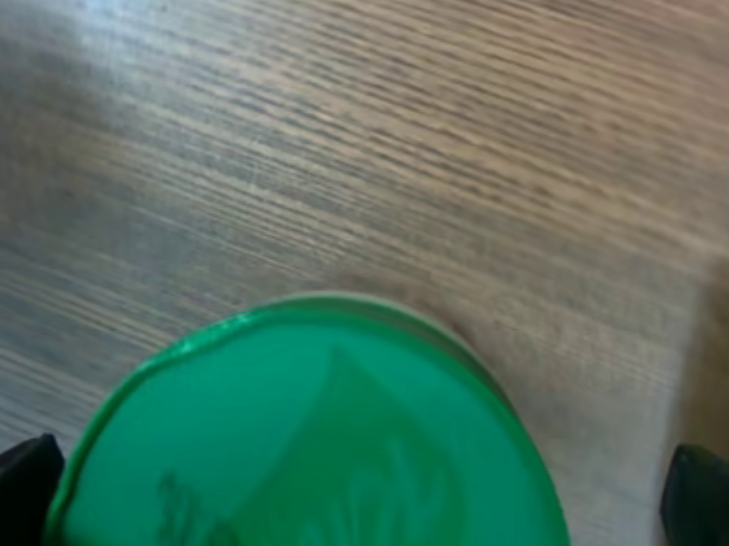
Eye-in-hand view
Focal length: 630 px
Input: How far from the camera would you say the spot at (193, 214) is (m)? Roughly is fine. Number only.
Output: 0.16
Input: Estimate depth: the spot at (583, 298). Give it in m. Roughly is fine. Number only.
Output: 0.16
Input: Between the spot at (397, 181) and the spot at (193, 214), what's the distance (m)? Roughly is fine. Number only.
Output: 0.05
